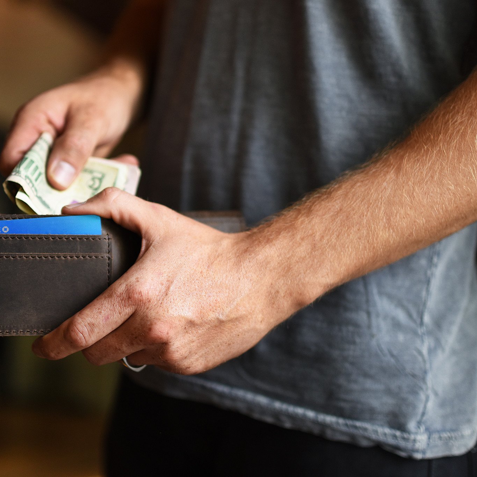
quick q: the folded dollar bill seen at <79, 191> under 0.3 meters from the cam?
No
pixel <234, 38> vs the brown leather wallet, which is further away
Use a full sentence.
Given pixel <234, 38> and the brown leather wallet, the farther one from the lens is pixel <234, 38>.
Depth to the blue credit card, please. I need it in metres. A rough figure will do. Use a full sentence.
Seen from the camera, the blue credit card lies at a depth of 0.39 meters.
Need depth of pixel <40, 325> from the camera. I need it in metres. A rough figure will do. Use a full sentence.
From the viewpoint of this photo, pixel <40, 325> is 0.39 meters away.
Tell me the distance from the viewpoint to pixel <307, 252>. I need it in metres. A rough figure will do. Use a full sentence.
Relative to the camera, pixel <307, 252> sits at a depth of 0.39 meters.
How far away does pixel <147, 315> sit from the point where this was shot? I need it in metres. A rough figure will do. Use a full sentence.
The camera sees pixel <147, 315> at a depth of 0.37 meters.
